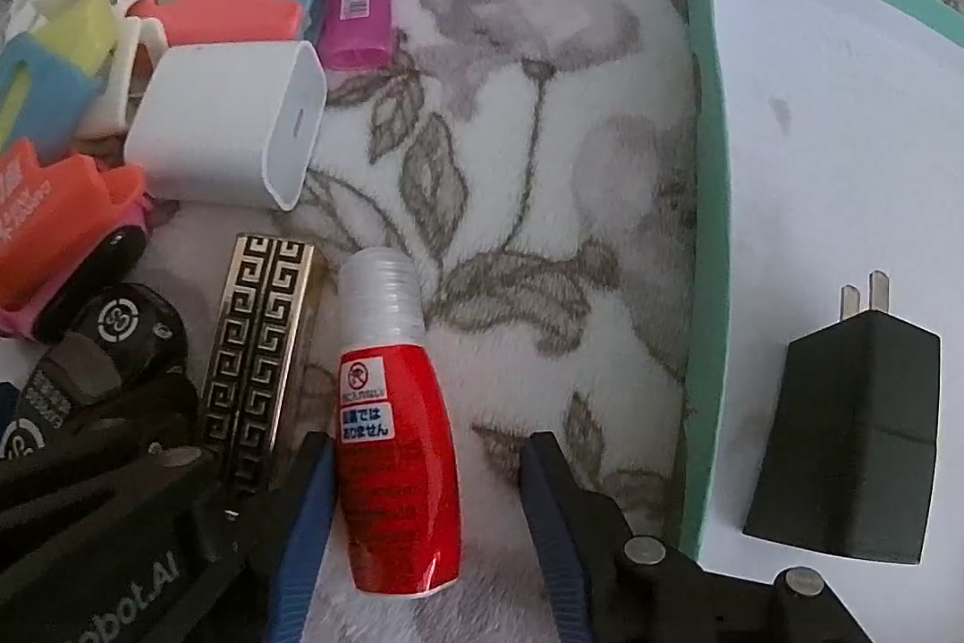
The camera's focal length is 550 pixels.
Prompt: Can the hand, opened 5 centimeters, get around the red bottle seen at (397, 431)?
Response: Yep

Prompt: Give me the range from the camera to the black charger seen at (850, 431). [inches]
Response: The depth is 3.3 inches.

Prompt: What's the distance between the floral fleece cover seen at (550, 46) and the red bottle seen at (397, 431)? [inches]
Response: My estimate is 4.6 inches.

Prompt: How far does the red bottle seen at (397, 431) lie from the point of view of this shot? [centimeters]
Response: The camera is 10.8 centimeters from the red bottle seen at (397, 431).

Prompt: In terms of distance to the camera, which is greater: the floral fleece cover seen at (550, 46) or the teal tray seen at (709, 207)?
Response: The floral fleece cover is deeper.

